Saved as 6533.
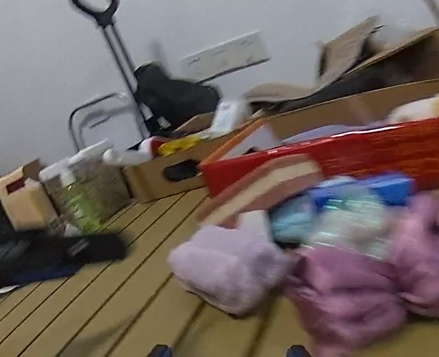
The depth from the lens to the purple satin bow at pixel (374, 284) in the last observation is 18.8 cm.
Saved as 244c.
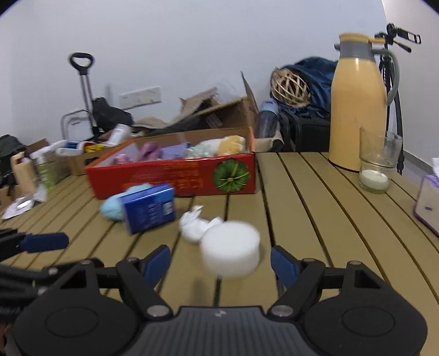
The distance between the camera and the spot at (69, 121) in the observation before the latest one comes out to 143.5 cm.
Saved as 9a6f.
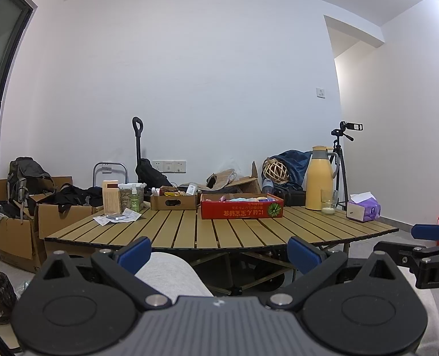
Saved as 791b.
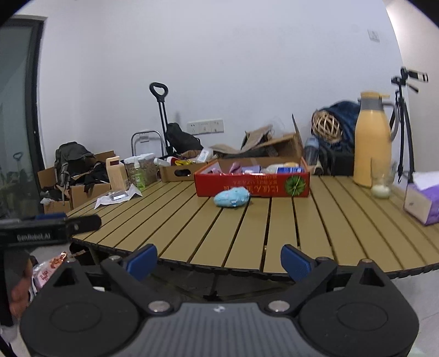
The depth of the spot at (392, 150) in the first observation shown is 34.7 cm.
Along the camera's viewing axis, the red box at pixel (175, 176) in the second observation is 33.9 cm out.
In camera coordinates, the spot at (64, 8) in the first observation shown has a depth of 130.0 cm.
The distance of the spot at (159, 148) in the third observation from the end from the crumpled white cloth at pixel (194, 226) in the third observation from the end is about 29.3 cm.
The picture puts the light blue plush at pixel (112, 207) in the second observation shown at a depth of 28.8 cm.
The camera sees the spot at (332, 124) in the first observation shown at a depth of 57.9 cm.
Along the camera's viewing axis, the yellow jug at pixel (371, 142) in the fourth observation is 47.5 cm out.
